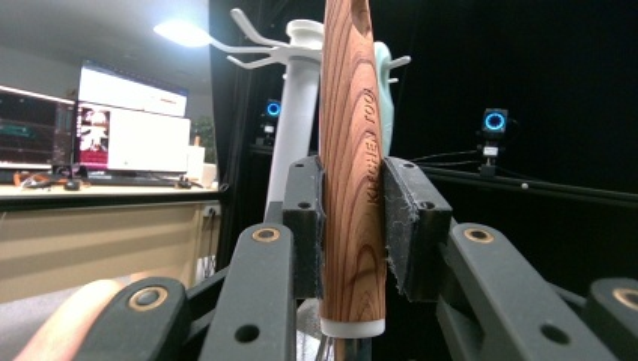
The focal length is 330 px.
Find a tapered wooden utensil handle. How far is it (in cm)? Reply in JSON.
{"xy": [352, 304], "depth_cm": 9.3}
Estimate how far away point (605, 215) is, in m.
1.007
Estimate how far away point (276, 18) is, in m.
1.398
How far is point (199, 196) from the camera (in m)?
1.424
